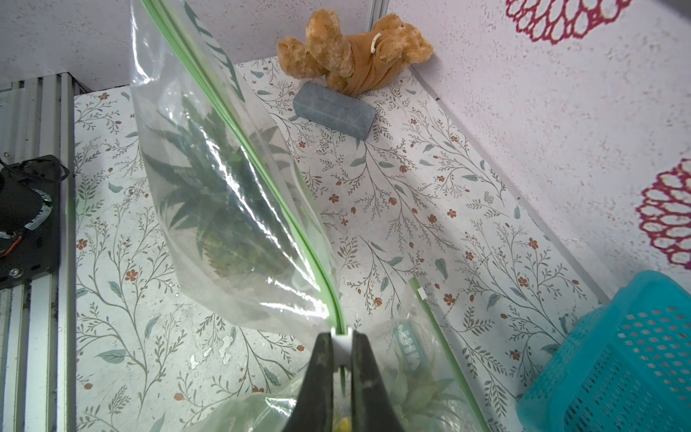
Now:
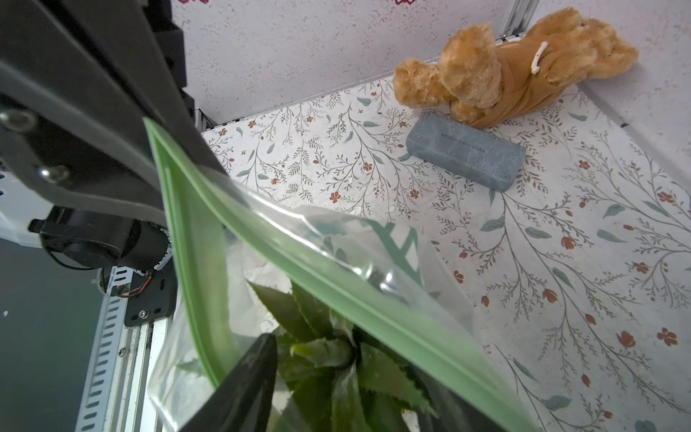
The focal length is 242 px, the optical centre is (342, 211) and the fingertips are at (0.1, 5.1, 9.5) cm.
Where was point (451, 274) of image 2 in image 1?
[330, 197]
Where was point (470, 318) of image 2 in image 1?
[343, 222]
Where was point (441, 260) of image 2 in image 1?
[322, 188]
